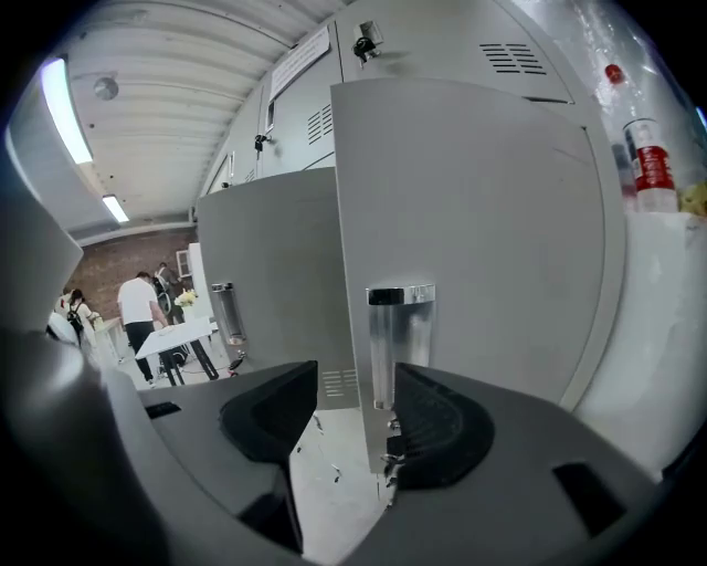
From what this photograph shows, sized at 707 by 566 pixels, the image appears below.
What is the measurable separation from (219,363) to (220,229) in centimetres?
257.2

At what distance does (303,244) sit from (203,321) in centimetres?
188.3

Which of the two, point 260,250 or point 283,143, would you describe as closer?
point 260,250

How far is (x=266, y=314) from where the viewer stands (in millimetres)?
241

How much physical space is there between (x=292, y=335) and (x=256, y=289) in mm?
91

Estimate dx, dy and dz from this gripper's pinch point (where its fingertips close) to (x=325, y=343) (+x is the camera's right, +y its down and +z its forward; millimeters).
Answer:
(-40, 45, 148)

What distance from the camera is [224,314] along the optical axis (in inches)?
9.28

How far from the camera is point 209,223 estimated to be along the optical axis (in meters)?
0.208

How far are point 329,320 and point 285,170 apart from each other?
307 mm

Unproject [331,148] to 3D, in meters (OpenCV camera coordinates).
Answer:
(-0.036, -0.207, 0.218)

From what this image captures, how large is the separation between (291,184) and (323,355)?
0.877 feet

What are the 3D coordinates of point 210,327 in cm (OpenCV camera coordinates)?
(-138.1, 44.1, 127.4)

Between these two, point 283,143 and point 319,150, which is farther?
point 283,143

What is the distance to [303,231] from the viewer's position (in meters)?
0.222

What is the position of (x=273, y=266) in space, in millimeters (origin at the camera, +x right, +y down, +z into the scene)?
(-119, -22, 228)

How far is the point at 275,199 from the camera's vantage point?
211mm

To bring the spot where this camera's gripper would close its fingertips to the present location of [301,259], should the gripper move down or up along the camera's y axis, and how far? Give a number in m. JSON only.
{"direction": "up", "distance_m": 0.085}

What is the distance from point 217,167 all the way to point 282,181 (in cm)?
283.7

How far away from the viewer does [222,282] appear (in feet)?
0.744

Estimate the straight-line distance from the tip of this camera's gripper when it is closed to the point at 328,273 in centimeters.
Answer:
14.7

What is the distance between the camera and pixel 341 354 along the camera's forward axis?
0.851ft

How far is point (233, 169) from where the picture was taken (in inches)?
17.68

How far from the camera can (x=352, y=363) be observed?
0.263 metres

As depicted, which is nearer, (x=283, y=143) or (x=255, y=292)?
(x=255, y=292)
